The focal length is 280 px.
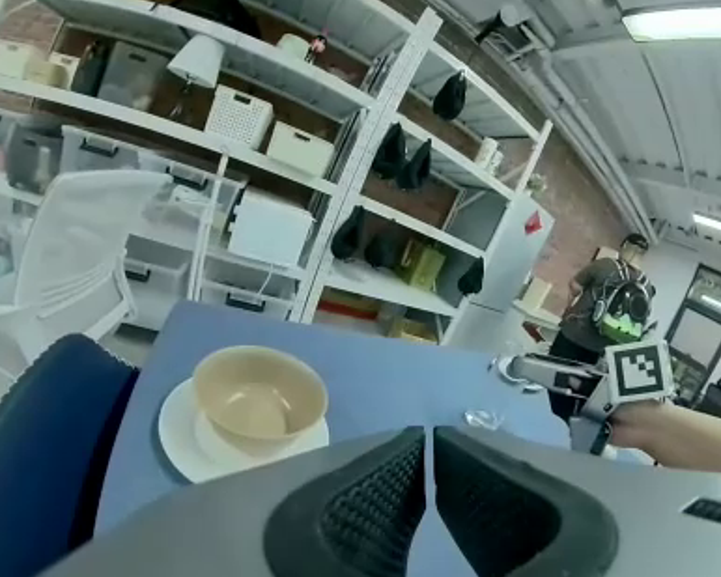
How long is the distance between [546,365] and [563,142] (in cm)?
307.8

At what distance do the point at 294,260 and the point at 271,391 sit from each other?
3.316ft

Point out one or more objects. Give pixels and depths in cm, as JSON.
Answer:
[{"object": "tan bowl", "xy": [256, 396], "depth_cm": 27.2}]

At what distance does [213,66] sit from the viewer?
3.127 feet

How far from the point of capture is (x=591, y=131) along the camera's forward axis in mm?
1767

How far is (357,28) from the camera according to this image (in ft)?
3.915

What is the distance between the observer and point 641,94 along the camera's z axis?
1329mm

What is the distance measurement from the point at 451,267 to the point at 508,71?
1750 millimetres

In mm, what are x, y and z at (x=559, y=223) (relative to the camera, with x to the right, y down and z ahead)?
(2198, -758, 2615)

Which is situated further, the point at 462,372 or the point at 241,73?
the point at 241,73

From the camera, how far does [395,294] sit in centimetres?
157.5

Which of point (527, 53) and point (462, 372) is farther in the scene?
point (527, 53)

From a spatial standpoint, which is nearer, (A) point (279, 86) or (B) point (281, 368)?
(B) point (281, 368)

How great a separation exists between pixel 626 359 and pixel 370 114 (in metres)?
1.276

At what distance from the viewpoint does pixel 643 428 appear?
0.643 ft

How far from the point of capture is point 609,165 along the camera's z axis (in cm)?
209.4

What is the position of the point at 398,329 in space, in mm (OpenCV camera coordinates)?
(249, 275, 1854)

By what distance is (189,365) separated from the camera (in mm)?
302
